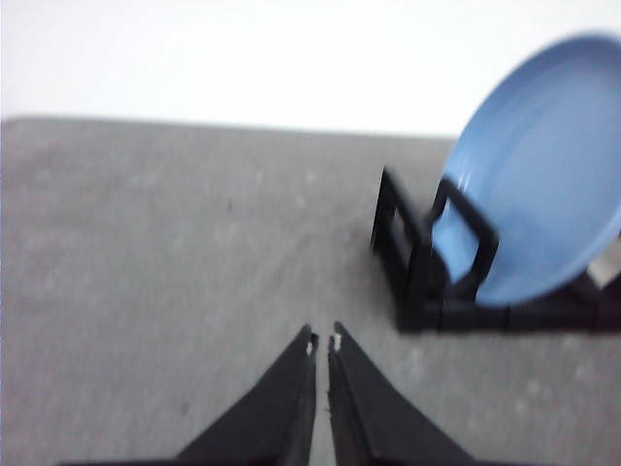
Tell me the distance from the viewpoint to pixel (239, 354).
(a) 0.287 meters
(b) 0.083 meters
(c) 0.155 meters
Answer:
a
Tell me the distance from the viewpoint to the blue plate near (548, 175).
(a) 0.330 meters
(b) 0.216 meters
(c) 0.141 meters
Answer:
a
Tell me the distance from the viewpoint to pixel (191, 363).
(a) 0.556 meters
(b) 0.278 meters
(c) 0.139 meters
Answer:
b
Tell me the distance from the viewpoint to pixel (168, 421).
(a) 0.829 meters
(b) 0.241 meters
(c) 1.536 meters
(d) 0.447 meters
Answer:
b
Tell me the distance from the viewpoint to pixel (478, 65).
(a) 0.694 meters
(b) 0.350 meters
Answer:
a
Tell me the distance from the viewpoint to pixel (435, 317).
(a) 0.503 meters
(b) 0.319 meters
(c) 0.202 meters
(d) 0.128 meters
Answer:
b
